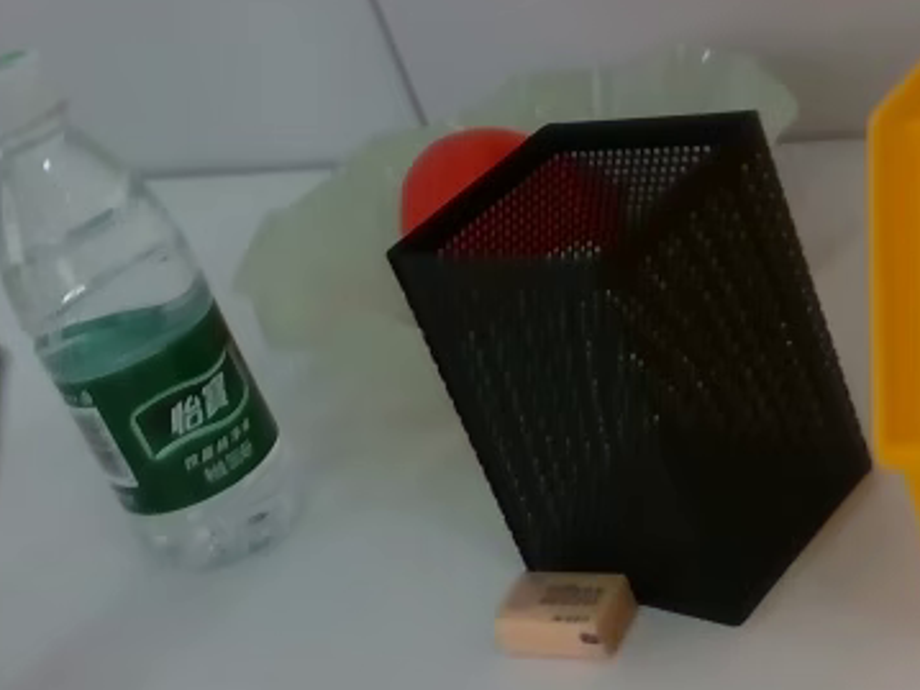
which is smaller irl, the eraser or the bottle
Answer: the eraser
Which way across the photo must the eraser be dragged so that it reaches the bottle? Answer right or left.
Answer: left
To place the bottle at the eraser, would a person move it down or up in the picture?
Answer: down
